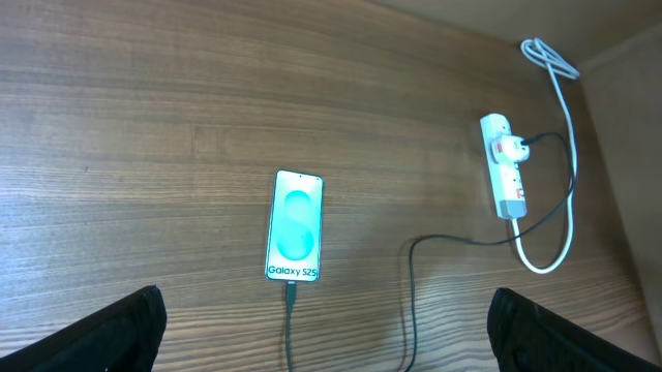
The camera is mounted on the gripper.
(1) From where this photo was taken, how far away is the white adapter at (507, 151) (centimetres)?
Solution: Approximately 59.9 cm.
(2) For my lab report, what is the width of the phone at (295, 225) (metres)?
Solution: Approximately 0.069 m.
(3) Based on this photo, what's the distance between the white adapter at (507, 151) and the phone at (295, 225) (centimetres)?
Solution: Approximately 41.1 cm.
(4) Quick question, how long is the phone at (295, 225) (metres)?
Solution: Approximately 0.142 m.
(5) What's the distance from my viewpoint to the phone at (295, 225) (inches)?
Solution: Approximately 17.5 in.
